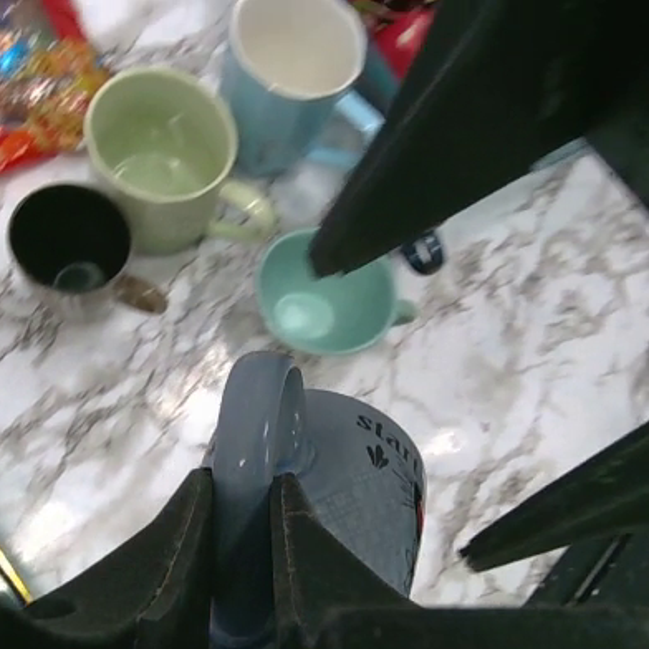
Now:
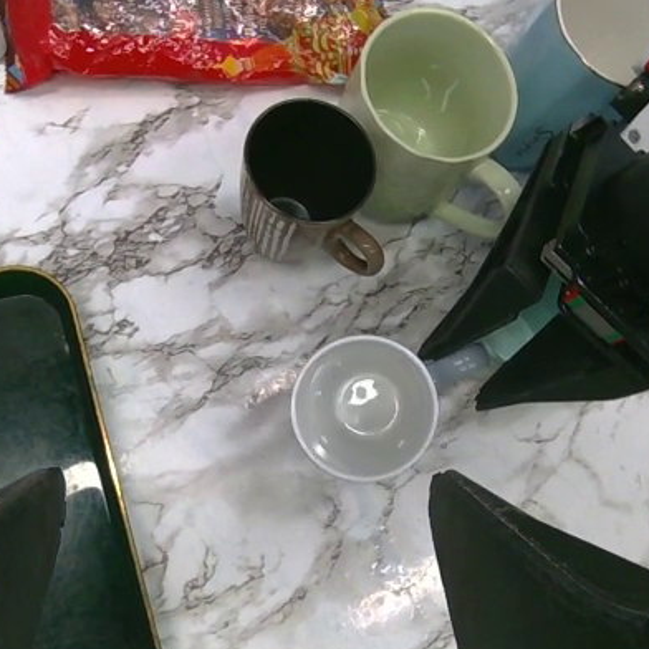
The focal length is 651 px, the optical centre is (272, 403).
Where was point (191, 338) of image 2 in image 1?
[33, 415]
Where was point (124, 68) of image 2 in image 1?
out of view
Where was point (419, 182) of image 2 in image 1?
[178, 219]
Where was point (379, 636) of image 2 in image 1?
hidden
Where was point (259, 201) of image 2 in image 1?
[40, 287]
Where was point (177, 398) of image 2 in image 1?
[39, 471]
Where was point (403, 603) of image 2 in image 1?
hidden
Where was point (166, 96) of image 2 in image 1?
out of view
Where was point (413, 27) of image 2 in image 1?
[123, 90]
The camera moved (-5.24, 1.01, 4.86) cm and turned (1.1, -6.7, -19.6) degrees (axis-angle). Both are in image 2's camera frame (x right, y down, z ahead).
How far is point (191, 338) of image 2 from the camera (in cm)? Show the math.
Same point in image 1: (33, 415)
Lens distortion: small
Corrected for the turn = (33, 415) rotated by (-1.1, 6.7, 19.6) degrees = (122, 361)
Disparity in x = 122 − 191 = -69 px
Pixels from centre = 122 − 272 = -150 px
Depth = (focal length × move right − pixels from centre × move ahead) / disparity = (651 × (-5.24) − (-150) × 4.86) / (-69) = (-3411.24 − (-729)) / (-69) = -2682.24 / (-69) = 38.9 cm
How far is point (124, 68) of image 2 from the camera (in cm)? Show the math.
Same point in image 1: out of view, so can't triangulate
Depth ≈ 37.8 cm
